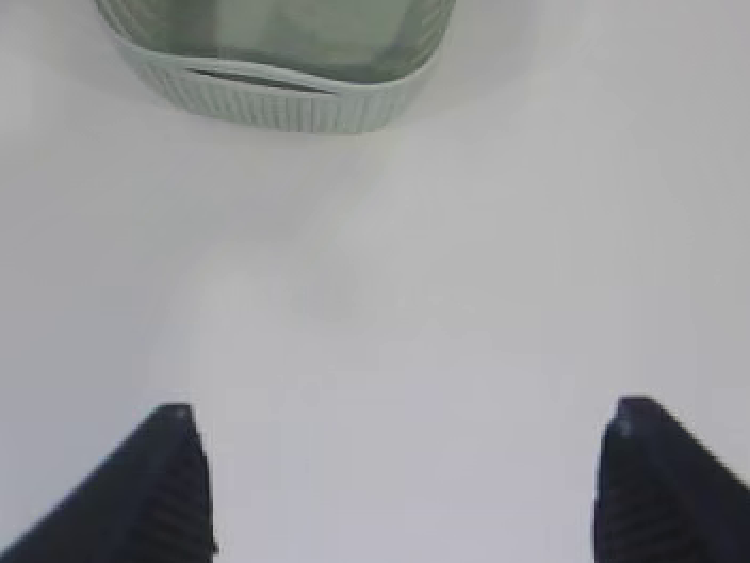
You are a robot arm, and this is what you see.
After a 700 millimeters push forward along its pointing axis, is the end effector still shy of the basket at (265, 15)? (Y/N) N
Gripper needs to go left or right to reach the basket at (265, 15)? From what I can see, left.
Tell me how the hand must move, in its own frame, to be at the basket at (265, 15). Move the gripper 59 millimeters left, 54 millimeters down and 413 millimeters forward.
